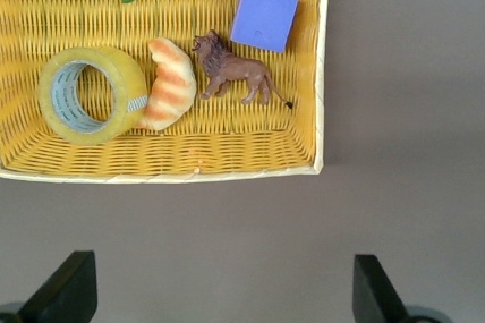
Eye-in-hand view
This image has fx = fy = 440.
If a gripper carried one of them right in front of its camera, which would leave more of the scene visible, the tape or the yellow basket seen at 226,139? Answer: the tape
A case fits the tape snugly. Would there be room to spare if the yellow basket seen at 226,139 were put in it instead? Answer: no
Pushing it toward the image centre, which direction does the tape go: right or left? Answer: right
